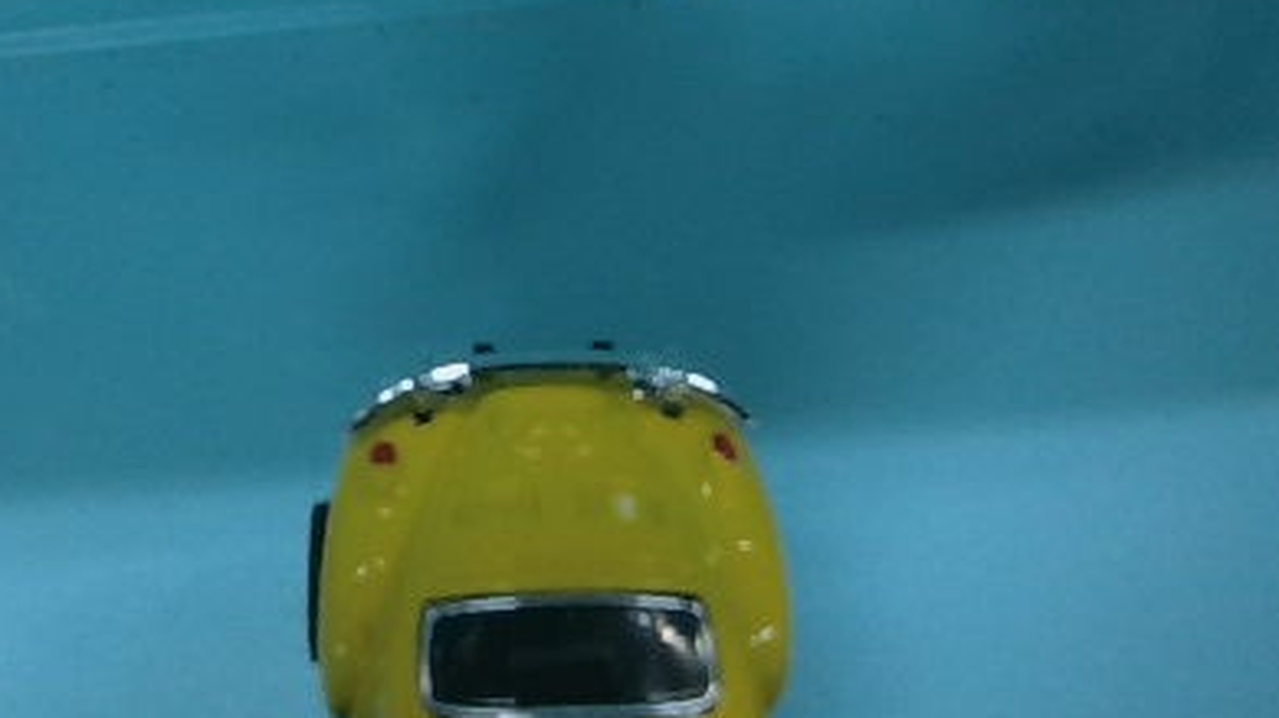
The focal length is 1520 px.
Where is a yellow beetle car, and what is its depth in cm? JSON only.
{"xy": [549, 568], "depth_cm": 13.3}
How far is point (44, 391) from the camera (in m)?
0.20
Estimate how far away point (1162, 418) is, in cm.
19.4
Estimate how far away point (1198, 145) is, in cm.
18.7
